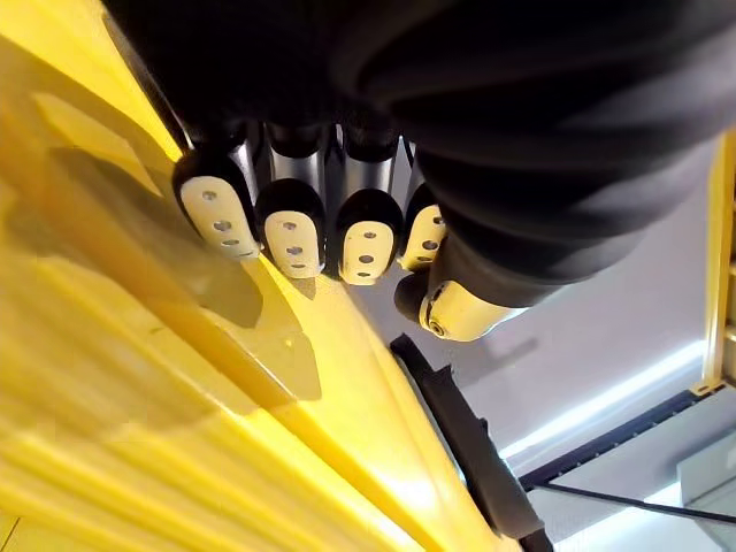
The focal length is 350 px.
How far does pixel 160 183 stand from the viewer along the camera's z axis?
0.112 meters

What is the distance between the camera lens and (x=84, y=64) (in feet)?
0.395

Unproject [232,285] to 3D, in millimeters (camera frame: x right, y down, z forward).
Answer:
(-43, -1, 106)

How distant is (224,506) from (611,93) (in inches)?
3.87

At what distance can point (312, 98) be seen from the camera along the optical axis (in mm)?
71

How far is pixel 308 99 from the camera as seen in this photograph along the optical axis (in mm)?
71

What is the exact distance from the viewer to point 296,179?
0.332ft

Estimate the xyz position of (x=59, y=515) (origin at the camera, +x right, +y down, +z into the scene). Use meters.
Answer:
(-0.059, 0.043, 0.064)

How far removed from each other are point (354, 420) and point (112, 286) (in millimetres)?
86

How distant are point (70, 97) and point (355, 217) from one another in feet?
0.290

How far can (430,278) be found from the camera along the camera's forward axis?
0.097m

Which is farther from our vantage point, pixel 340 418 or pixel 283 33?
pixel 340 418

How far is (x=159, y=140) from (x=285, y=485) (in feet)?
0.426

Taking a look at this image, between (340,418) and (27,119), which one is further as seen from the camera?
(340,418)

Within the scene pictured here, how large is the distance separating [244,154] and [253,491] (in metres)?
0.083

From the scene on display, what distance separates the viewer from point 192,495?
0.233 ft

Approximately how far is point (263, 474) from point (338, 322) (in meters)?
0.158

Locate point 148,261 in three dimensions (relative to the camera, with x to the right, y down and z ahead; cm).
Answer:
(-4.5, -0.5, 7.0)

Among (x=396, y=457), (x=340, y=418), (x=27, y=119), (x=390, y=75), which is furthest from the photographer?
(x=396, y=457)

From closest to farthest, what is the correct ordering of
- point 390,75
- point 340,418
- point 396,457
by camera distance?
point 390,75 < point 340,418 < point 396,457

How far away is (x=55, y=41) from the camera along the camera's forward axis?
11.1 centimetres

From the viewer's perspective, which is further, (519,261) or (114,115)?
(114,115)

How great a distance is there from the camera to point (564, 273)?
0.061m
